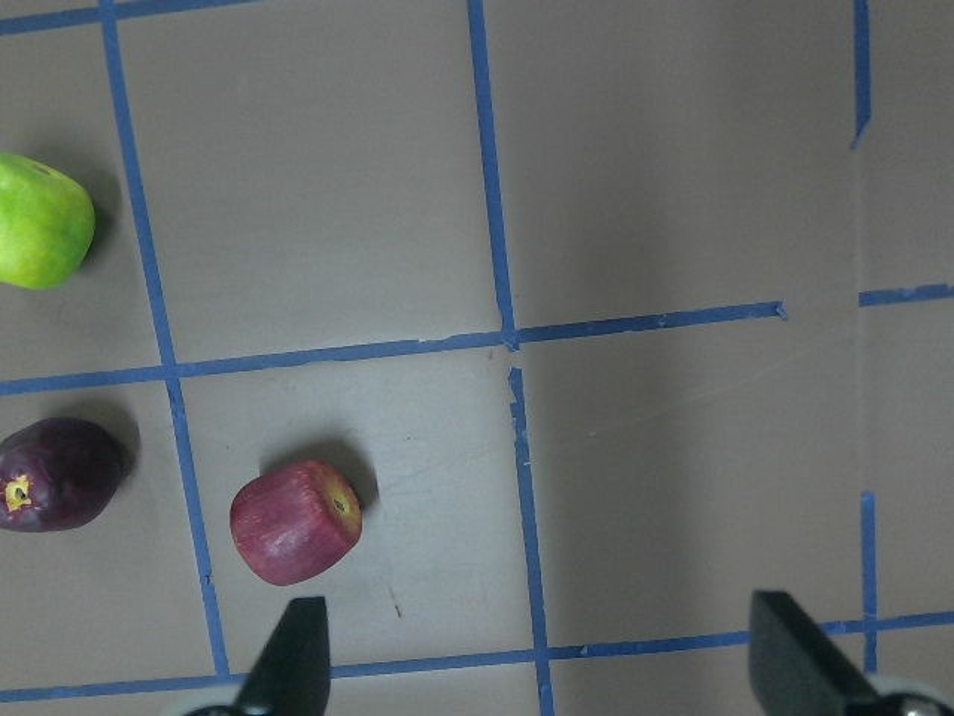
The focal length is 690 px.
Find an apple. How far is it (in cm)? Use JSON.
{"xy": [48, 217], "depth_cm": 41.5}
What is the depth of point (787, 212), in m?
0.460
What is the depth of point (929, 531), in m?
0.494
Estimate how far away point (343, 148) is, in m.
0.461
